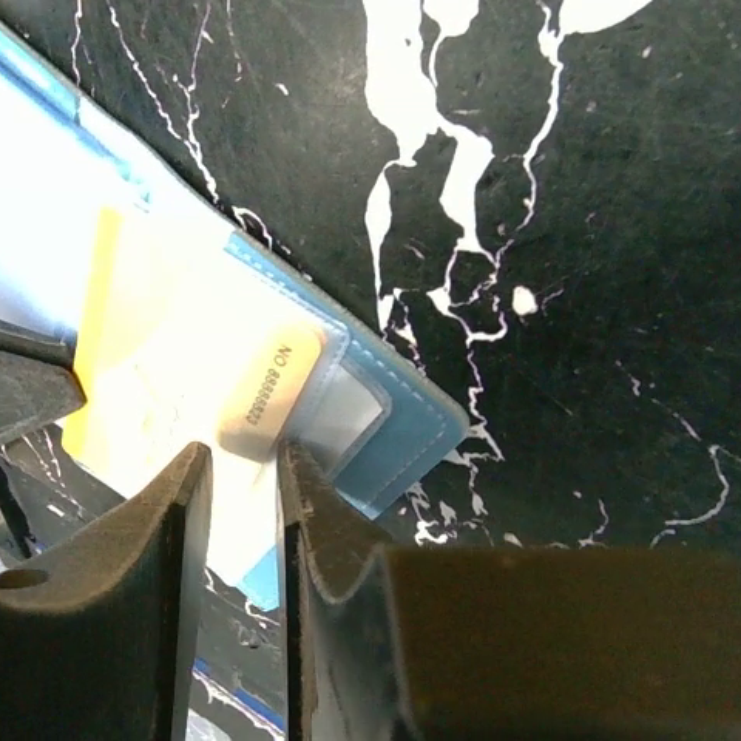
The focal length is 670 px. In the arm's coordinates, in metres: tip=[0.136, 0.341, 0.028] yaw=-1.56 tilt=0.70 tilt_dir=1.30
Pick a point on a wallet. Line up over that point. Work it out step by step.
Wallet: at (74, 243)
Going straight down, the gripper lands at: (258, 440)
Offset right in the picture ≈ -0.055 m
Offset up in the picture ≈ 0.034 m
Picture right, in the arm's axes = (cos(yaw), sin(yaw)) = (cos(-1.56), sin(-1.56)) = (0.011, -1.000)
Picture up, in the arm's axes = (-sin(yaw), cos(yaw)) = (1.000, 0.011)
Move = offset right · picture right + offset up · picture up = -0.055 · (0.011, -1.000) + 0.034 · (1.000, 0.011) = (0.033, 0.055) m
Goal = tip + move = (0.136, 0.341) + (0.033, 0.055) = (0.169, 0.396) m
Length of the move = √(0.033² + 0.055²) = 0.064 m
Already lined up (within 0.02 m)? 0.064 ≥ 0.02, so no
